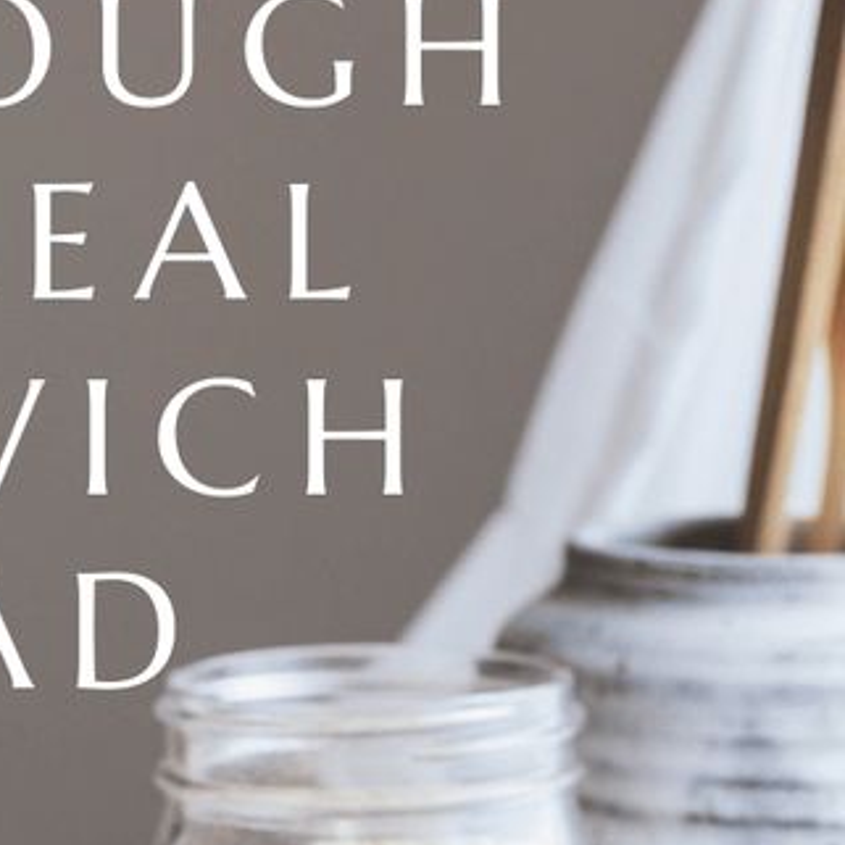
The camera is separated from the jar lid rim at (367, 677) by 111.1 cm.
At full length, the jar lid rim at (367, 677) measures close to 8.6 cm.
